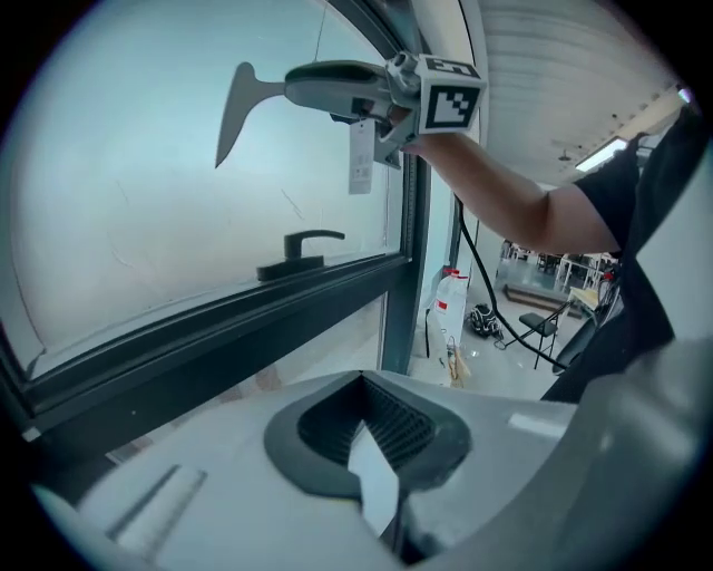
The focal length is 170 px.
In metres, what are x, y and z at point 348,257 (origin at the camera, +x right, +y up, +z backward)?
(-0.030, 0.064, -0.374)

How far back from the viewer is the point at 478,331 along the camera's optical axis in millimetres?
1875

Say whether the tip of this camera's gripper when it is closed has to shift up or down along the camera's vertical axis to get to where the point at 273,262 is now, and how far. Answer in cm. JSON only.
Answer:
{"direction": "up", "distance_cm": 8.6}

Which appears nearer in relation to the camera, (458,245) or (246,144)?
(246,144)

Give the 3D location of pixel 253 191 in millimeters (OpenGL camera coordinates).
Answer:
(-154, 134, -197)

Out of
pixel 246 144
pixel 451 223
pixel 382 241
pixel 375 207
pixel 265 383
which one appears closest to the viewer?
pixel 246 144

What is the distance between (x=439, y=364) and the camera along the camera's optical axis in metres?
0.793

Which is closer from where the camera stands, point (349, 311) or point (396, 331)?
point (349, 311)

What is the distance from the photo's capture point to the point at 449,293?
1363 millimetres

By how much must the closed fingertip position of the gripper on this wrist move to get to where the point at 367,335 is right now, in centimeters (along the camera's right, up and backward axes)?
(1.5, -15.1, -56.1)

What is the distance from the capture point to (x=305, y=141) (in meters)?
0.239

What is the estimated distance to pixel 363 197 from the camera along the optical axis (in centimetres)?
41.5

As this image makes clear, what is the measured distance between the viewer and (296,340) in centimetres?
23.8

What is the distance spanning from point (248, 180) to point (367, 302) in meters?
0.331

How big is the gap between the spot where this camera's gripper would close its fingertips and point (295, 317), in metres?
0.155

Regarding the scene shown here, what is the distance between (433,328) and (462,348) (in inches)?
48.75

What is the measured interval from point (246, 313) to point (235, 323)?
0.018 meters

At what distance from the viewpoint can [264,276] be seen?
0.690 ft

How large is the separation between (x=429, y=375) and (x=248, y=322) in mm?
903

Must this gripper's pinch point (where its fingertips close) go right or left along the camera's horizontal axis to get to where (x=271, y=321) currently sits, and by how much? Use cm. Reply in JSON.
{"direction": "left", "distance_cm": 11.7}

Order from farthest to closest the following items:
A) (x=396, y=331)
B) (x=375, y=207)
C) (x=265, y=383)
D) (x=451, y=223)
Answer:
(x=451, y=223) > (x=396, y=331) > (x=375, y=207) > (x=265, y=383)

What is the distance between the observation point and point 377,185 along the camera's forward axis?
1.490 ft

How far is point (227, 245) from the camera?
187 millimetres

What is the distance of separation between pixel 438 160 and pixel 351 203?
221 millimetres

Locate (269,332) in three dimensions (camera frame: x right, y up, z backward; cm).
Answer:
(-11.8, -6.1, -19.4)

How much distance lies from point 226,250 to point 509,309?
3699mm

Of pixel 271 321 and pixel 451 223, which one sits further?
pixel 451 223
